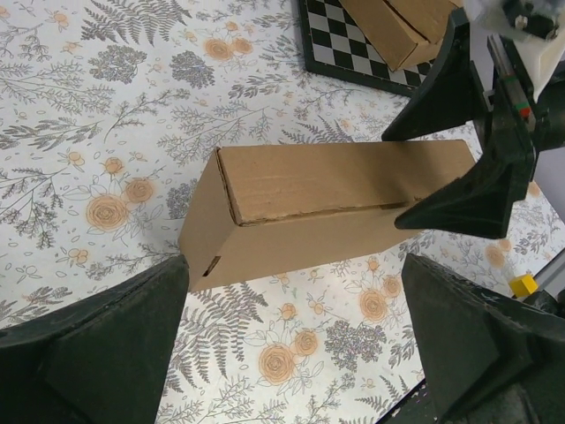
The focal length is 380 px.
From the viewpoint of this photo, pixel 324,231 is 31 centimetres away.
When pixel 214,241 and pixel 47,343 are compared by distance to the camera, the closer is pixel 47,343.
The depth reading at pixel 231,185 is 25 centimetres.
